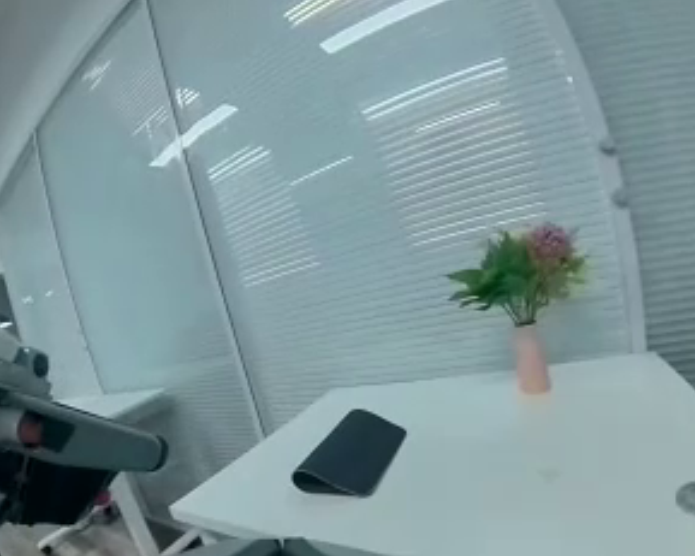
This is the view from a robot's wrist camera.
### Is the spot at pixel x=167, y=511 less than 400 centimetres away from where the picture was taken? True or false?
true

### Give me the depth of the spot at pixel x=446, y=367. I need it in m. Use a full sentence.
The camera is separated from the spot at pixel x=446, y=367 by 0.920 metres.

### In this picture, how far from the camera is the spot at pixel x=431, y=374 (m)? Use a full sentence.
The spot at pixel x=431, y=374 sits 0.937 metres from the camera.

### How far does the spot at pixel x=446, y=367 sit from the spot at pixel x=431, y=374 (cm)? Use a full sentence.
The straight-line distance between the spot at pixel x=431, y=374 and the spot at pixel x=446, y=367 is 4.4 centimetres.

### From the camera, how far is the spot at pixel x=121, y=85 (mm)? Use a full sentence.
In camera coordinates, the spot at pixel x=121, y=85 has a depth of 1413 millimetres.

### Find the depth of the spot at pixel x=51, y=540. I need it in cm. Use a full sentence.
Relative to the camera, the spot at pixel x=51, y=540 sits at a depth of 140.2 centimetres.

